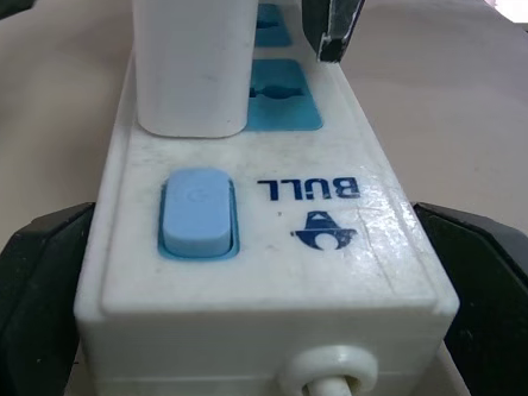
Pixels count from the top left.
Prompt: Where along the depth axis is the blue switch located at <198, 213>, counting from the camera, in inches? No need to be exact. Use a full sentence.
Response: The z-distance from the camera to the blue switch located at <198, 213> is 3 inches.

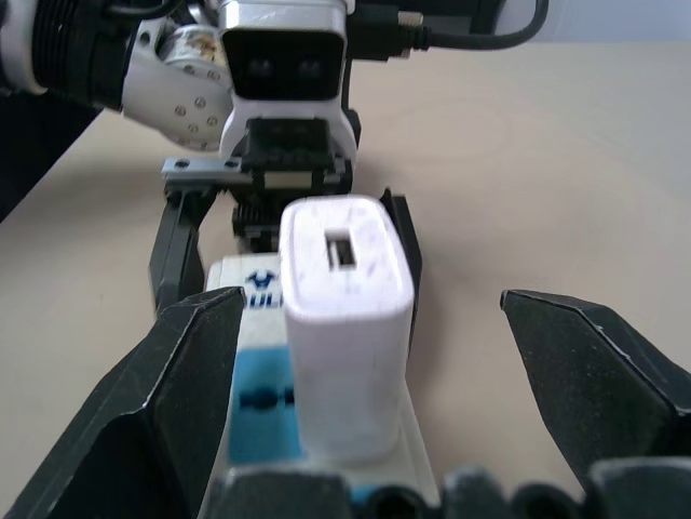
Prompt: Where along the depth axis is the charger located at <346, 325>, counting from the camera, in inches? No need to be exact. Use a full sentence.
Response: The z-distance from the camera to the charger located at <346, 325> is 3 inches.

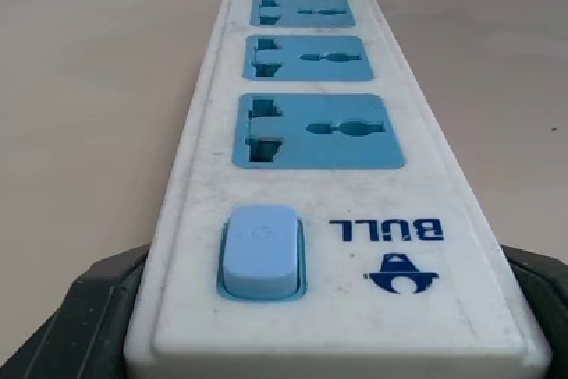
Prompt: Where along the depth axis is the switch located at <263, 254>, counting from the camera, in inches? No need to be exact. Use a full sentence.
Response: The z-distance from the camera to the switch located at <263, 254> is 3 inches.

